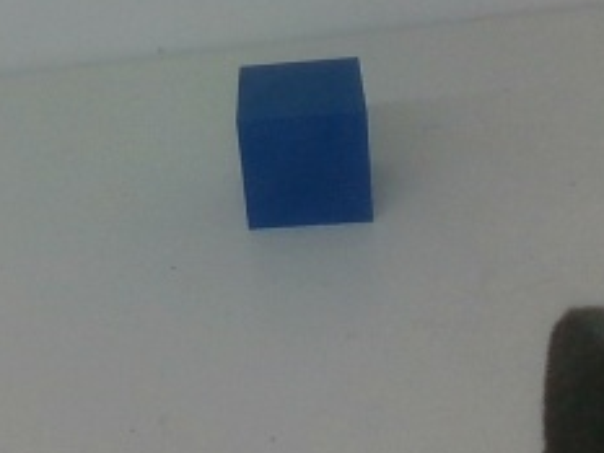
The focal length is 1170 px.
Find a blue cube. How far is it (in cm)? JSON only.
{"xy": [304, 148], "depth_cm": 45.7}
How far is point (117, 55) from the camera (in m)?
0.665
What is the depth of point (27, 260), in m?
0.488
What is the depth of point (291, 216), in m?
0.476
